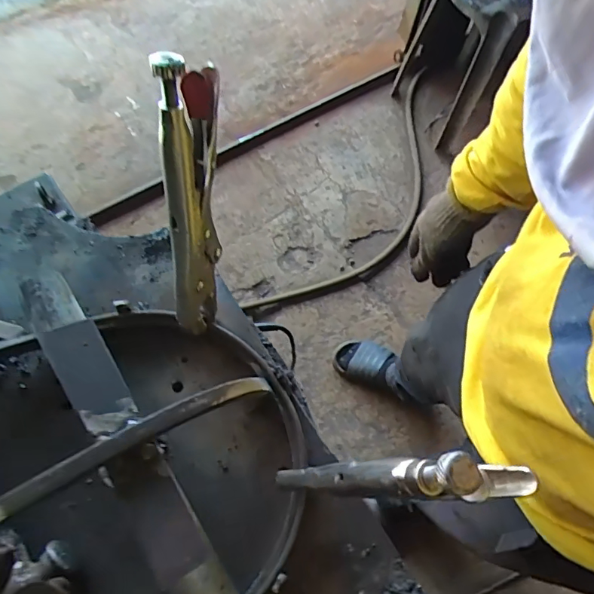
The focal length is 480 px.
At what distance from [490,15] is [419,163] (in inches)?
16.28

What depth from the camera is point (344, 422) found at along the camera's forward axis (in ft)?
3.752

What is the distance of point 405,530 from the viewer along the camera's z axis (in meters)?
0.973

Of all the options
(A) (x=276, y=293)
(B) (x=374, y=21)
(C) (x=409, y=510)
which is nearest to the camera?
(C) (x=409, y=510)

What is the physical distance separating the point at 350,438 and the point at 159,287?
2.845 feet

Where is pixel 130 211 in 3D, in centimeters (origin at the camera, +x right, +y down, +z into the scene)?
(-45.5, -23.3, 131.6)

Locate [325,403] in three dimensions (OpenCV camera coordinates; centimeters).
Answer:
(6.9, 26.1, 118.0)

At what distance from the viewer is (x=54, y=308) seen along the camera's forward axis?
322 mm

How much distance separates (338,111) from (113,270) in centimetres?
129.6

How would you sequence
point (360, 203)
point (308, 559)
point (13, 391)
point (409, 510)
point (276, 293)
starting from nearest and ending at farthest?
point (308, 559) → point (13, 391) → point (409, 510) → point (276, 293) → point (360, 203)

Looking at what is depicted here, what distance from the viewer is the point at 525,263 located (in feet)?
1.016

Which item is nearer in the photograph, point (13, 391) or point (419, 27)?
point (13, 391)

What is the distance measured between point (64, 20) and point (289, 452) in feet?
6.317

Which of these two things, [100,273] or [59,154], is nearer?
[100,273]

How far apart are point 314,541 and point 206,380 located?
13.2 centimetres

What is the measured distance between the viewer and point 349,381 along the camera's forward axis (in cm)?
117.2

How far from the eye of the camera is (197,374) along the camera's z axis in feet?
1.168

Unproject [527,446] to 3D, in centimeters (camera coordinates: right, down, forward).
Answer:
(14.1, 9.1, 29.5)

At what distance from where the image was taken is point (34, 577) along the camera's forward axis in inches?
11.36

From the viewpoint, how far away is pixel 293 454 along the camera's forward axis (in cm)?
32.6

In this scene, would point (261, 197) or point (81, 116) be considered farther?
point (81, 116)

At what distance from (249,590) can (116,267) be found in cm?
24.9

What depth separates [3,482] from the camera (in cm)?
32.8
